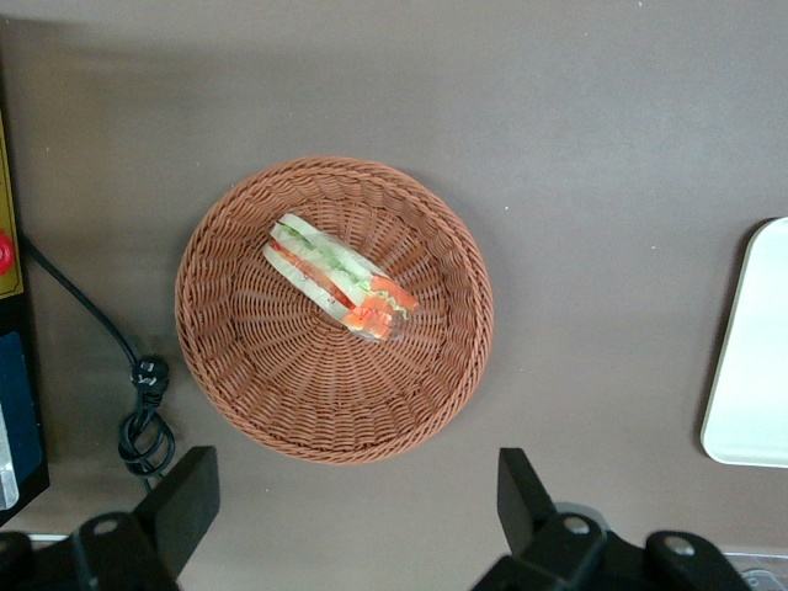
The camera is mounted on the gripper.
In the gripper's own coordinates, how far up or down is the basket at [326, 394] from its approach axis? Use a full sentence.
The gripper's vertical error to the basket at [326, 394], expressed in its own frame, is 0.101 m down.

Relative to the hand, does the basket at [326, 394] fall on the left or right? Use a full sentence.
For alignment with the basket, the direction of travel is left.

